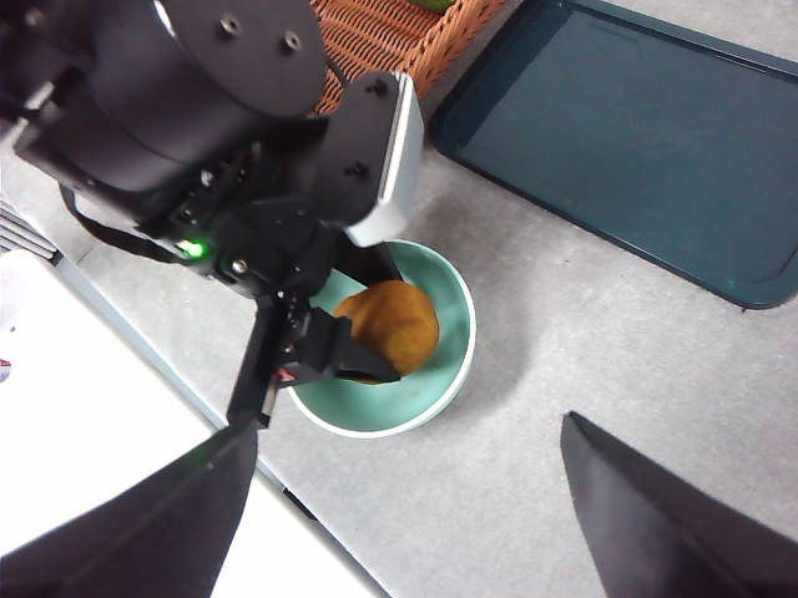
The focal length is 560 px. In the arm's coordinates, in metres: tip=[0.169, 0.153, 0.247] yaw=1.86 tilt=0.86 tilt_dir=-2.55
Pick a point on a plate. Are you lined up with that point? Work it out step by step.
Plate: pixel (624, 137)
Where the gripper would land, going straight down: (535, 515)
Gap right in the picture ≈ 0.080 m
Gap up in the picture ≈ 0.238 m
Picture right, in the arm's axes = (cos(yaw), sin(yaw)) = (cos(1.86), sin(1.86)) = (-0.285, 0.958)
Picture up, in the arm's axes = (-sin(yaw), cos(yaw)) = (-0.958, -0.285)
Move = gap right * picture right + gap up * picture up = 0.080 * (-0.285, 0.958) + 0.238 * (-0.958, -0.285) = (-0.251, 0.009) m
Target = tip + move = (0.169, 0.153) + (-0.251, 0.009) = (-0.082, 0.162) m
Distance to move = sqrt((-0.251)^2 + 0.009^2) = 0.251 m
Lined up (within 0.02 m)? 0.251 >= 0.02, so no
